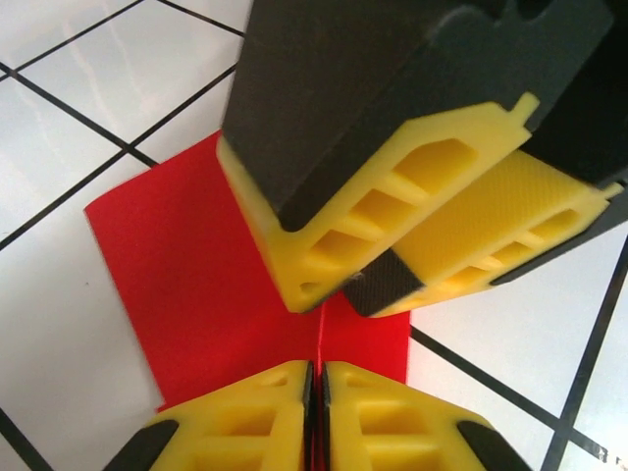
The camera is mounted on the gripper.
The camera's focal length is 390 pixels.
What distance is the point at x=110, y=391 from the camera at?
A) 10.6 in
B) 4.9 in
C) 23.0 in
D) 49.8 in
B) 4.9 in
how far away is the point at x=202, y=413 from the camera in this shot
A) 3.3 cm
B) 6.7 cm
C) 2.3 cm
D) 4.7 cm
B) 6.7 cm
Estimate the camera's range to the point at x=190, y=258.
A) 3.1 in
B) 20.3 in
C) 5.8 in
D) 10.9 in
C) 5.8 in
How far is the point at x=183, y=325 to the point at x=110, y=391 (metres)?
0.030 m.
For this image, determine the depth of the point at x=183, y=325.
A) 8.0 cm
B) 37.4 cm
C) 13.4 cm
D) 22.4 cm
C) 13.4 cm
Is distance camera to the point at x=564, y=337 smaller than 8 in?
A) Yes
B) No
A) Yes
